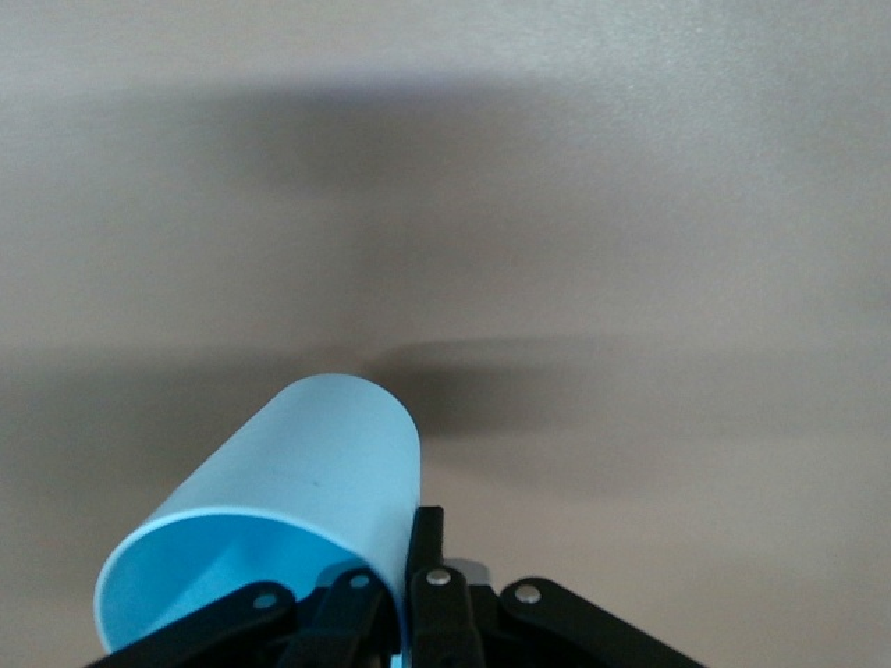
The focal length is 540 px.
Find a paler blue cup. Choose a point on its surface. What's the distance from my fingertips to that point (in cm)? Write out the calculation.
Where the fingertips would meet: pixel (413, 532), depth ≈ 16.4 cm
Paler blue cup: pixel (308, 497), depth ≈ 11.4 cm
Ahead = object depth - fingertip depth = 11.4 - 16.4 = -5.0 cm
Right of the fingertips ≈ -1.9 cm
Down from the fingertips ≈ -2.5 cm
Distance = √(ahead² + right² + down²) = √((-5.0)² + (-1.9)² + (-2.5)²) = 5.9 cm
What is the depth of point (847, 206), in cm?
18.0
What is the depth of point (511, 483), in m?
0.24
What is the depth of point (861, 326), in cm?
19.7
